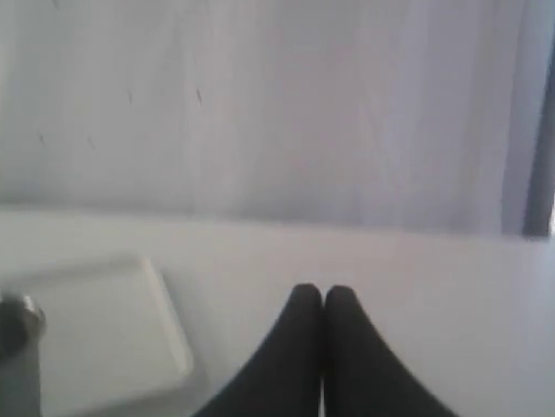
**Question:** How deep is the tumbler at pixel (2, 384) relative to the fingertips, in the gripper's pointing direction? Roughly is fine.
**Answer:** About 13 cm

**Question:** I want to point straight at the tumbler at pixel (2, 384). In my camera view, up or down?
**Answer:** Down

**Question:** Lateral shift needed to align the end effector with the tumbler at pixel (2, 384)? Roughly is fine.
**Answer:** 16 cm left

